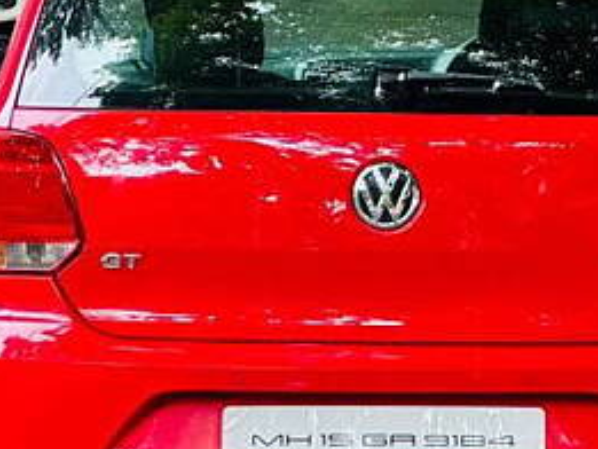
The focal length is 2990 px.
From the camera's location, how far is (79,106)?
5.23m

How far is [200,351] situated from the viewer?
199 inches

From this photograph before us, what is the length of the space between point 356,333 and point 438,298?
0.50 feet

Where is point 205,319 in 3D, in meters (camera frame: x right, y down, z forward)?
(-0.16, 0.16, 5.08)

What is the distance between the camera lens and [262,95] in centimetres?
518

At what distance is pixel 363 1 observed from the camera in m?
5.54

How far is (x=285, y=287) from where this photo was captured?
16.7 ft

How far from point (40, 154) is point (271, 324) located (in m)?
0.51

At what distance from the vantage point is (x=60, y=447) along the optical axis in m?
5.10

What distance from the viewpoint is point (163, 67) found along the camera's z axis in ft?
17.4

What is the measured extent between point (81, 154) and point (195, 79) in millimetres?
261

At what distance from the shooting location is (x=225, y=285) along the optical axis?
5092 millimetres

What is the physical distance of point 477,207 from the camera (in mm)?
5099

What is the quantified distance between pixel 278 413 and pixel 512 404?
15.6 inches

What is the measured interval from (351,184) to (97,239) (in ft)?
1.46

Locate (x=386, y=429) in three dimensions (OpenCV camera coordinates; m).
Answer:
(0.15, 0.35, 5.04)

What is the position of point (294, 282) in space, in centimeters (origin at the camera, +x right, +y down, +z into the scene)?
(-1, 10, 508)

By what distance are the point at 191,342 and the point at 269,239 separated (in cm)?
22
